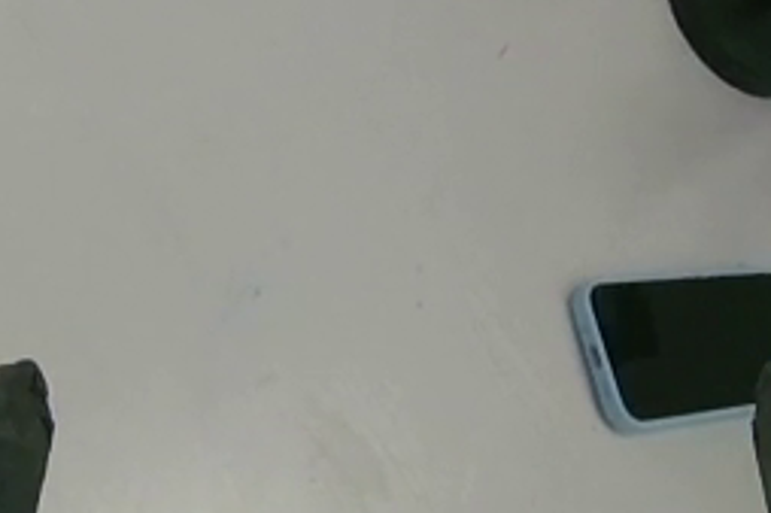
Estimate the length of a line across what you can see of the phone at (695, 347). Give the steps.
Actual span ≈ 7.4 cm
Edge pixels: (684, 277), (707, 421)
Apparent span = √((707 − 684)² + (421 − 277)²) = 146 px
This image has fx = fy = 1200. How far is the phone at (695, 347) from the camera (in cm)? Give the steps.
Depth = focal length × actual span / apparent span = 1200 × 7.4 / 146 = 60.8 cm
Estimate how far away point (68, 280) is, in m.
0.445
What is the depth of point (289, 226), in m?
0.505
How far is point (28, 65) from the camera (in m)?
0.471
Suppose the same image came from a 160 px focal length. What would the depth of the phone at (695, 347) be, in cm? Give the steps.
Depth = focal length × actual span / apparent span = 160 × 7.4 / 146 = 8.1 cm
